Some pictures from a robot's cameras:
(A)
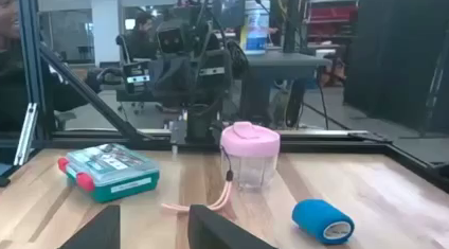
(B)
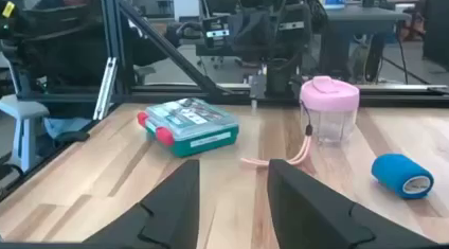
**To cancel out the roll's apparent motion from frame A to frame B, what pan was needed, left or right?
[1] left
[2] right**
2

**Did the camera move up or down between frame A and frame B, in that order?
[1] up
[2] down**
2

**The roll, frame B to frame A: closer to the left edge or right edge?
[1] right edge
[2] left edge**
2

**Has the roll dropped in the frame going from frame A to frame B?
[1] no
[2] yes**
1

